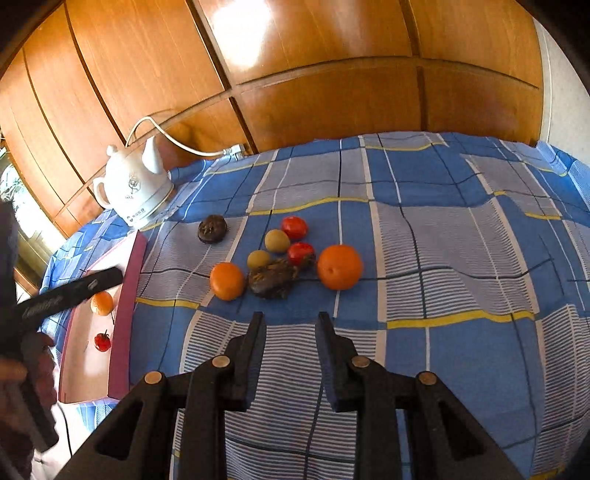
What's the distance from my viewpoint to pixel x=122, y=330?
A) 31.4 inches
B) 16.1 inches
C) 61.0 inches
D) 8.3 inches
D) 8.3 inches
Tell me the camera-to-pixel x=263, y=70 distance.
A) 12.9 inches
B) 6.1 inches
A) 12.9 inches
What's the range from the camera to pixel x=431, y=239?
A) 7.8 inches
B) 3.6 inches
A) 7.8 inches
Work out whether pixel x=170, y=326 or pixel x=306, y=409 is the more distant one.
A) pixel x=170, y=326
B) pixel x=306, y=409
A) pixel x=170, y=326
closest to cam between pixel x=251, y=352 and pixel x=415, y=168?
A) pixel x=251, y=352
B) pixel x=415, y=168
A) pixel x=251, y=352
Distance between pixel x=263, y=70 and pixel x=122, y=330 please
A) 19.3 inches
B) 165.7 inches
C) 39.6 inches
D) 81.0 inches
A) 19.3 inches
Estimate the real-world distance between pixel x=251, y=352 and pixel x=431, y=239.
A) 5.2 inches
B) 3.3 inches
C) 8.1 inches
C) 8.1 inches
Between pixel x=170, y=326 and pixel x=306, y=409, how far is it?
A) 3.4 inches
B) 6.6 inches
B) 6.6 inches
